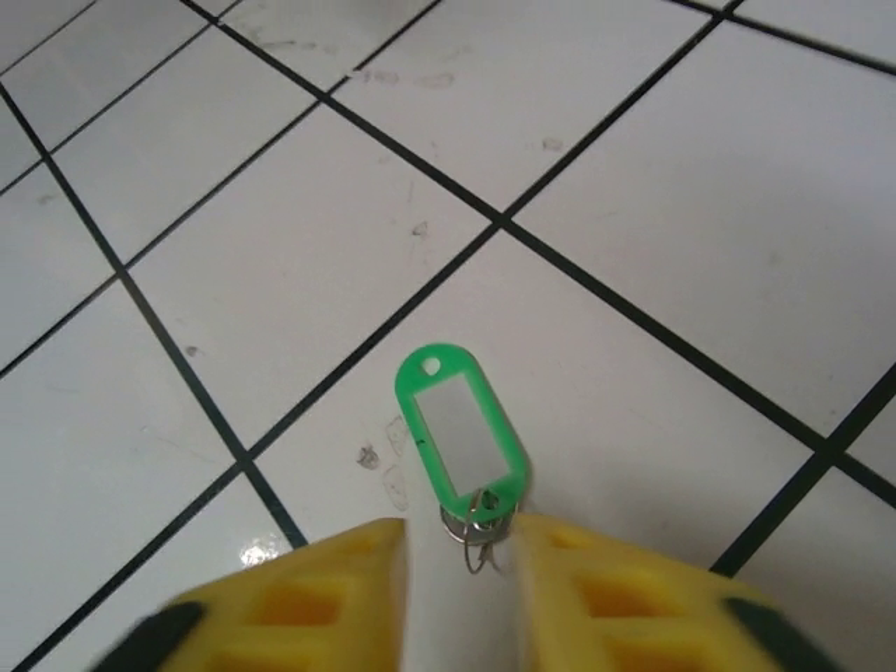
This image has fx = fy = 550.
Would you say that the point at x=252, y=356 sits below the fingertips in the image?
No

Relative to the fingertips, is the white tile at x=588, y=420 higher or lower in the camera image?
Higher

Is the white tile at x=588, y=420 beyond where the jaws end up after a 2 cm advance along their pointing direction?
Yes

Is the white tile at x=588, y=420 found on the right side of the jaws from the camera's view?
Yes

